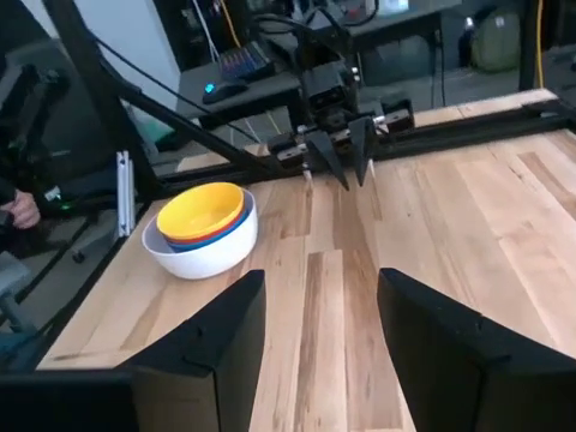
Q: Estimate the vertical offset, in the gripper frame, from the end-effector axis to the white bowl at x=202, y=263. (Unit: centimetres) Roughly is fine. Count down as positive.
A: 17
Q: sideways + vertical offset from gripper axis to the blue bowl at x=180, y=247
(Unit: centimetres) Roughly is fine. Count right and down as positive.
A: (-15, 15)
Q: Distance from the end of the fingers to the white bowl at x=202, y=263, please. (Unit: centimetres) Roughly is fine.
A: 40
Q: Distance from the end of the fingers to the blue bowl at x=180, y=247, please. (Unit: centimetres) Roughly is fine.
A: 41
